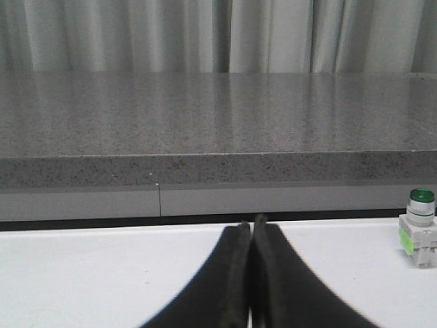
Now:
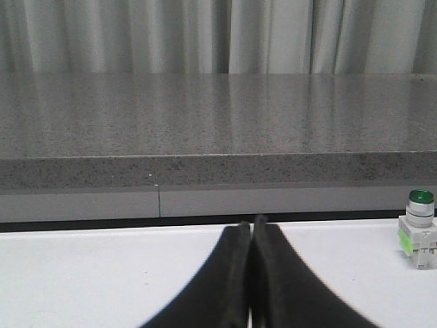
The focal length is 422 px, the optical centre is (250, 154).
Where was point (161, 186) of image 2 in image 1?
[162, 185]
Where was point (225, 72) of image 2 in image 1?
[225, 71]
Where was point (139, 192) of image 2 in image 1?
[139, 191]
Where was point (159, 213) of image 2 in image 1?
[160, 212]
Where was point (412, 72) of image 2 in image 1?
[412, 71]
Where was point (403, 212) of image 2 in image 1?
[404, 211]
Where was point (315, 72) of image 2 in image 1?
[316, 71]
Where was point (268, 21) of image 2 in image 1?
[268, 20]
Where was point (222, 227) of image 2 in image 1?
[223, 226]
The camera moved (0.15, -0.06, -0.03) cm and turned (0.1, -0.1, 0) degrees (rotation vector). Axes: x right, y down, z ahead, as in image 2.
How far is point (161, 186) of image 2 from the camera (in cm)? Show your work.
In image 1: (162, 185)
Lens distortion: small
With the camera's turn undone = (162, 185) rotated by (-0.1, 0.1, 0) degrees = (163, 186)
Shift in x = 163 - 161 = 2 px, too small to triangulate
Depth ≈ 52.0 cm
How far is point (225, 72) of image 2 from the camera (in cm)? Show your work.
In image 1: (225, 71)
Lens distortion: small
With the camera's turn undone = (225, 71) rotated by (-0.1, 0.1, 0) degrees = (226, 72)
Shift in x = 226 - 225 = 1 px, too small to triangulate
Depth ≈ 115.7 cm
